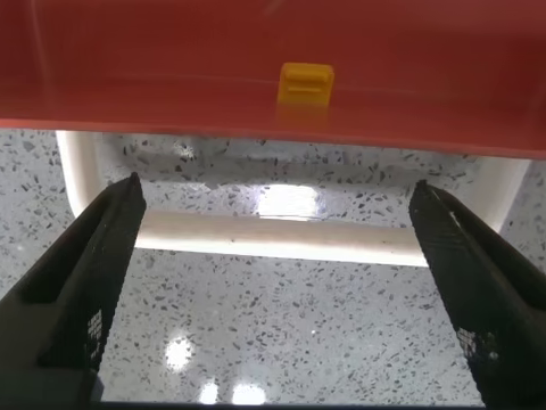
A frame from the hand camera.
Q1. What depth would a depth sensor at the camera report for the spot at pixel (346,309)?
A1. Around 20.0 centimetres

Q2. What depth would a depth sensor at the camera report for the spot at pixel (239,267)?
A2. Around 18.5 centimetres

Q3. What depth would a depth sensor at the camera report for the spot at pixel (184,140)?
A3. Around 15.5 centimetres

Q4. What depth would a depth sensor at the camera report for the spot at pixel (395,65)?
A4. Around 14.2 centimetres

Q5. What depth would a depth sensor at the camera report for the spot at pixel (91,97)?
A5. Around 11.0 centimetres

